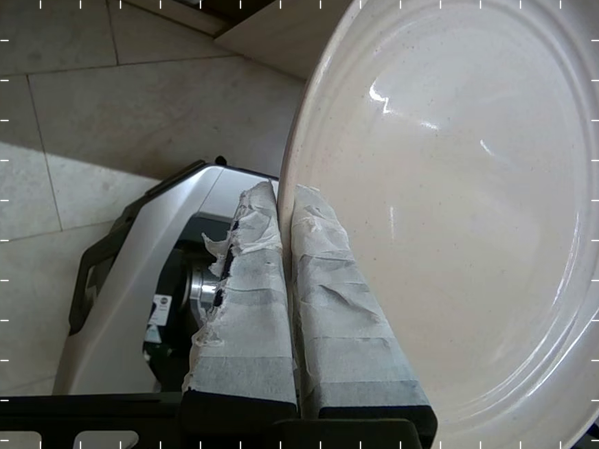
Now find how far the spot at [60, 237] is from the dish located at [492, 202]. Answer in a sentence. Measured in 3D, the distance from the dish located at [492, 202] to the spot at [60, 237] is 92.1 cm.
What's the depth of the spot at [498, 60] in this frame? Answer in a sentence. The depth of the spot at [498, 60] is 17.8 cm.
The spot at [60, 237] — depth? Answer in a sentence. The estimated depth of the spot at [60, 237] from the camera is 89.6 cm.
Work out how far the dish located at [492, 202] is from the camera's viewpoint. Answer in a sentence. Along the camera's viewing axis, the dish located at [492, 202] is 19.0 cm out.
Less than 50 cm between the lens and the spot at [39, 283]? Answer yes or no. no
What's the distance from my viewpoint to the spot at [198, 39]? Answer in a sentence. In this image, the depth of the spot at [198, 39] is roughly 97.1 cm.
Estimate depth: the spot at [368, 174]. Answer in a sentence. The spot at [368, 174] has a depth from the camera of 16.6 cm.
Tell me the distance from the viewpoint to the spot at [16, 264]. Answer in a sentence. The spot at [16, 264] lies at roughly 86.1 cm from the camera.
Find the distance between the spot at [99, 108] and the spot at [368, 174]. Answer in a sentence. The estimated distance from the spot at [368, 174] to the spot at [99, 108] is 88.9 cm.
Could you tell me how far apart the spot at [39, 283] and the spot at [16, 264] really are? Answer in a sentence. The Euclidean distance from the spot at [39, 283] to the spot at [16, 264] measures 6.0 cm.
